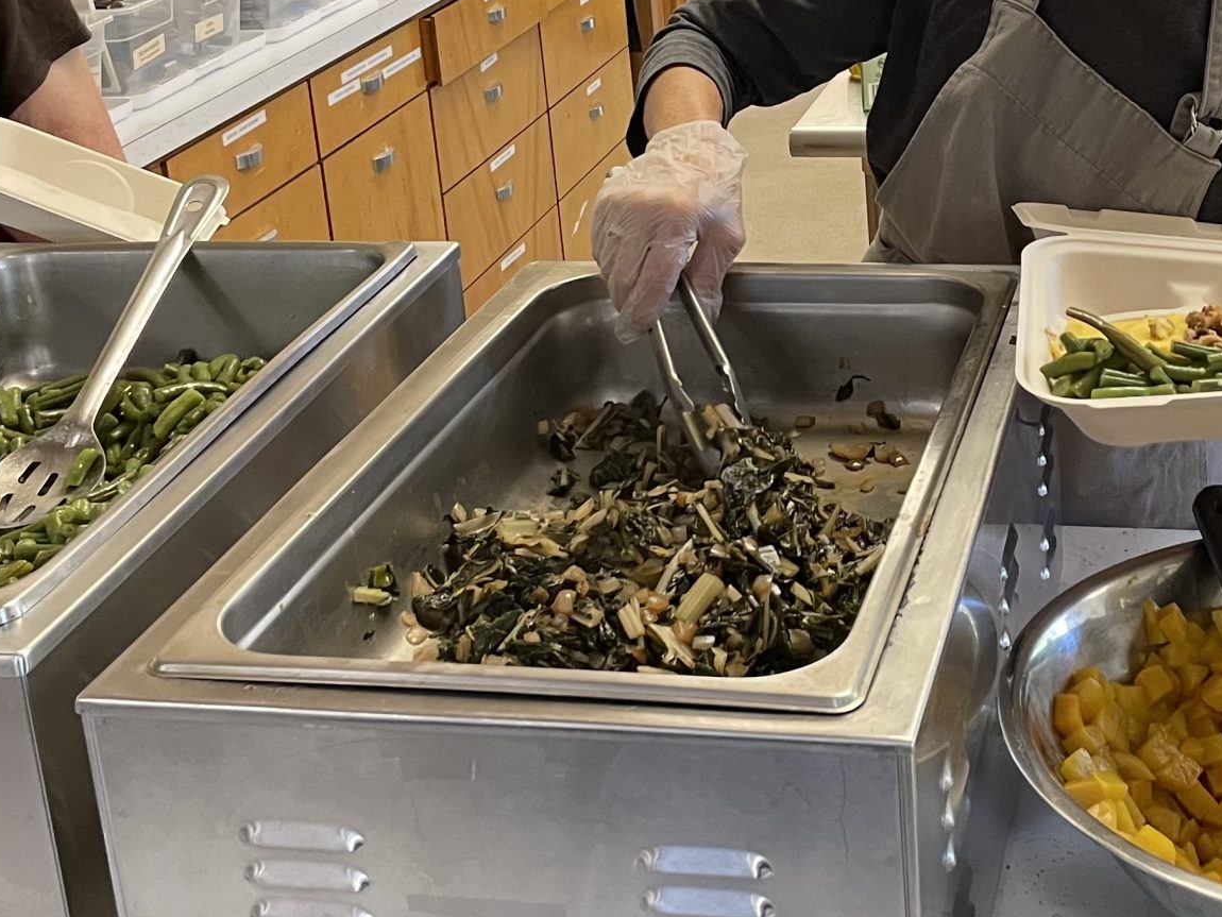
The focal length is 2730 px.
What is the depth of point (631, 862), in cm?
110.8
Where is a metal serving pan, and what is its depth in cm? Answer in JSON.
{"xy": [516, 470], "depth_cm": 152.7}
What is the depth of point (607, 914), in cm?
111.5
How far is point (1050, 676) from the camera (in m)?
1.329
